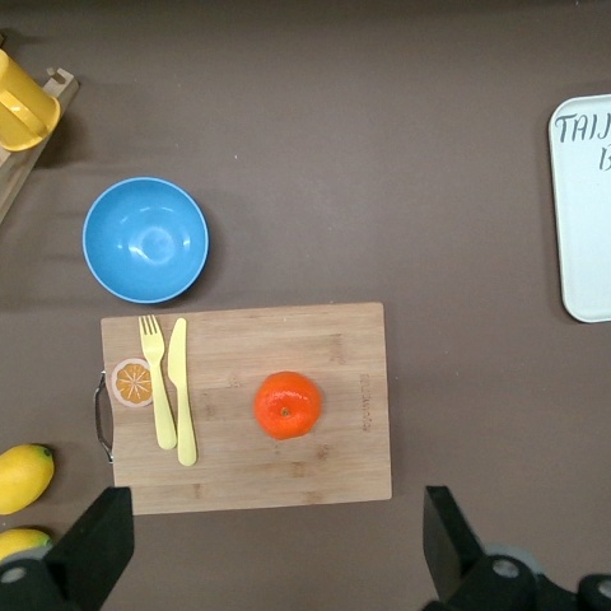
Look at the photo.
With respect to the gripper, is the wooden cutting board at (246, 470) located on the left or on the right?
left

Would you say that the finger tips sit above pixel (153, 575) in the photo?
yes

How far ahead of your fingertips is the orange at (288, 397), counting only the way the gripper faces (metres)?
0.352 m

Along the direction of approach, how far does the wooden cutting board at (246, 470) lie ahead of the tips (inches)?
16.0 in

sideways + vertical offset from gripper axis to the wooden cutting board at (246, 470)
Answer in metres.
0.067 m left and 0.162 m down

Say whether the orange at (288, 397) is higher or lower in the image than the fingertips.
higher

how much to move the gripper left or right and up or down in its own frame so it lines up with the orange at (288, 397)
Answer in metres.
0.014 m left and 0.060 m down

